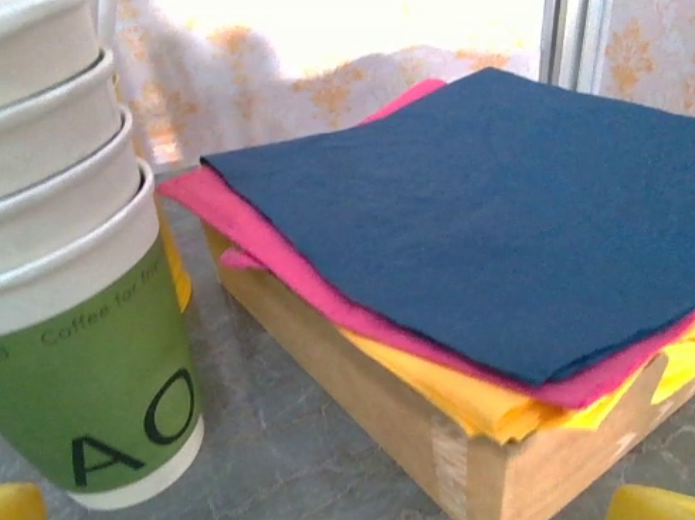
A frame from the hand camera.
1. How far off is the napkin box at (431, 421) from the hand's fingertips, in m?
0.073
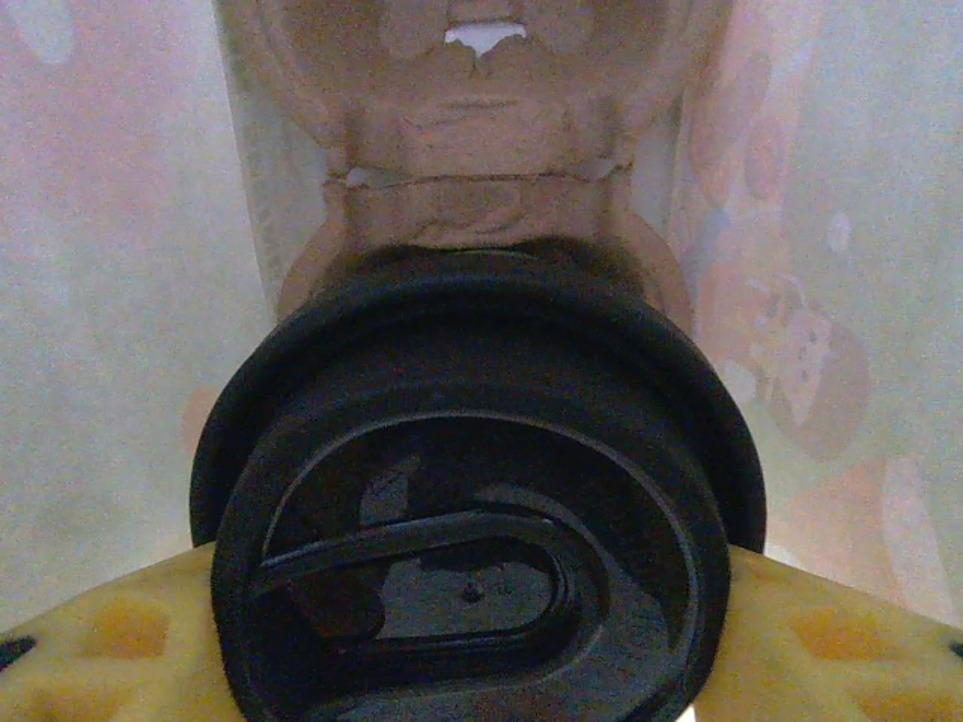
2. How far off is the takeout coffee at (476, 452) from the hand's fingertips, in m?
0.026
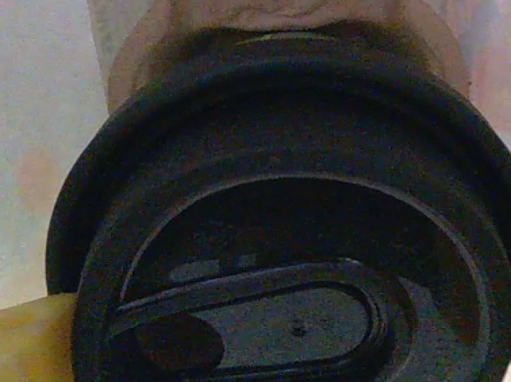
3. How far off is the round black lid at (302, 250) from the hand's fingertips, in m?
0.017
